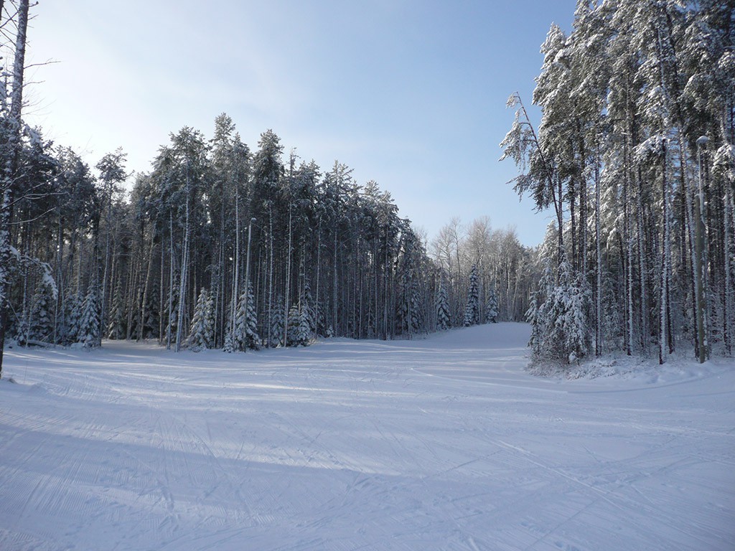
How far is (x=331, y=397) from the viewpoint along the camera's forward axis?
9.84m

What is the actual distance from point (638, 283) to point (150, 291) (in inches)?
1542

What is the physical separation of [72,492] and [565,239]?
92.9ft

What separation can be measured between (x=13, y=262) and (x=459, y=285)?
2100 inches

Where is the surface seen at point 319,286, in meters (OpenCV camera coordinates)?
(-4.47, 1.03, 35.62)

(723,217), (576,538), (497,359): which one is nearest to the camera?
(576,538)

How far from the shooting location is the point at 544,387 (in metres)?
12.1

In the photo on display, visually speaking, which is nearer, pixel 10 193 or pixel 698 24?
pixel 10 193

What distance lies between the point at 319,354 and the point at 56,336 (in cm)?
1890

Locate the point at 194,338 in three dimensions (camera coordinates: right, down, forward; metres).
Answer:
(-11.23, 4.13, 25.16)

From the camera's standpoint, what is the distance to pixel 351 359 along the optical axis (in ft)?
67.9

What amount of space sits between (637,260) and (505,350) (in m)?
10.1

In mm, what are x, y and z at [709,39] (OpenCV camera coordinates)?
(11192, -7739, 12648)

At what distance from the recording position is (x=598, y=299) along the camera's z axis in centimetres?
1473

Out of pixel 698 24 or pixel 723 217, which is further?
pixel 723 217

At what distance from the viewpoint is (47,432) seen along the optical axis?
6.20m

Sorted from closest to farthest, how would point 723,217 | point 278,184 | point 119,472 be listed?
point 119,472, point 723,217, point 278,184

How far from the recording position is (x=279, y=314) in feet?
98.3

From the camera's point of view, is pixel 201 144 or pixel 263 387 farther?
pixel 201 144

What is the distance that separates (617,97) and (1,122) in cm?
1877

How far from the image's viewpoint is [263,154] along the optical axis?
87.6ft

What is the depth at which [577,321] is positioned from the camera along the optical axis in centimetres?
1427

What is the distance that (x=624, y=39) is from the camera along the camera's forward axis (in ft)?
45.7
